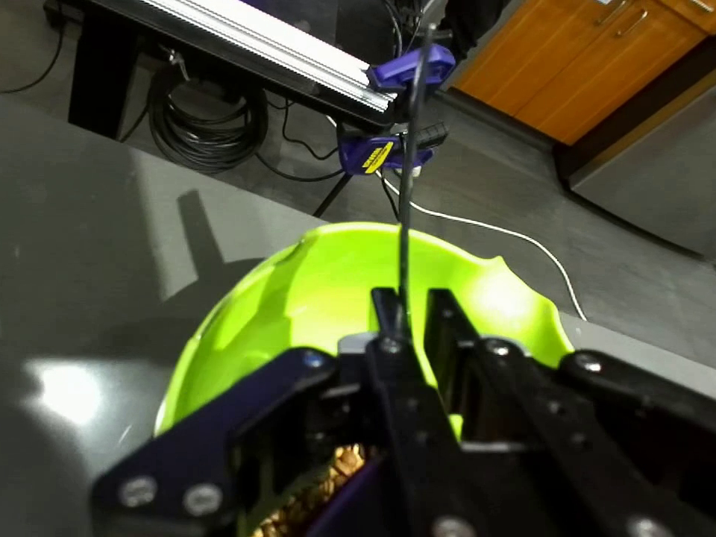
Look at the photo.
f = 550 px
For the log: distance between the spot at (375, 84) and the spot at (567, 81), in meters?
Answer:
2.016m
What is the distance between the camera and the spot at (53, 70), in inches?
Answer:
51.7in
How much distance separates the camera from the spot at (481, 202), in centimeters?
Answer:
218.0cm
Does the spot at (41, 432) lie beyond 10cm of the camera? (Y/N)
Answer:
Y
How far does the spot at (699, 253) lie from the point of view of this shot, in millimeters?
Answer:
2849mm
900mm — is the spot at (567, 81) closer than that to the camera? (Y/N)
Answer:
N
